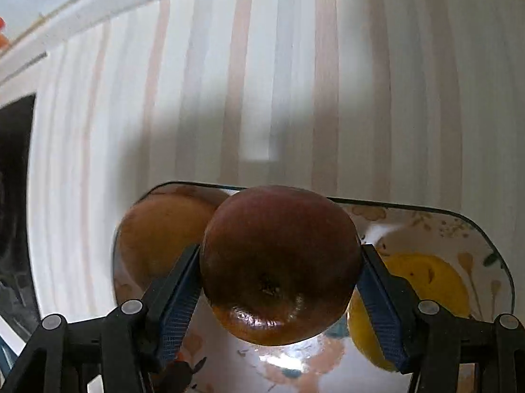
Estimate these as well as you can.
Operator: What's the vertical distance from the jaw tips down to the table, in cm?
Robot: The drop is 5.5 cm.
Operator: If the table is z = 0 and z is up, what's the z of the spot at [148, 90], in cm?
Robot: Its height is 0.0 cm.
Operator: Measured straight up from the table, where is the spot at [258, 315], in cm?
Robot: Its height is 9.5 cm.
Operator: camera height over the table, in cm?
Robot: The camera is at 18.1 cm.
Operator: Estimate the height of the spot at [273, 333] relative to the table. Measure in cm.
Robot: Its height is 9.1 cm.
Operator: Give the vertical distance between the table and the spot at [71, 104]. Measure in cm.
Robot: Its height is 0.0 cm.
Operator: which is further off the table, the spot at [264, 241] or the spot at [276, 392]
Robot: It's the spot at [264, 241].
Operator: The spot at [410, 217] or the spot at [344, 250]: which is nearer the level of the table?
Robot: The spot at [410, 217] is lower.
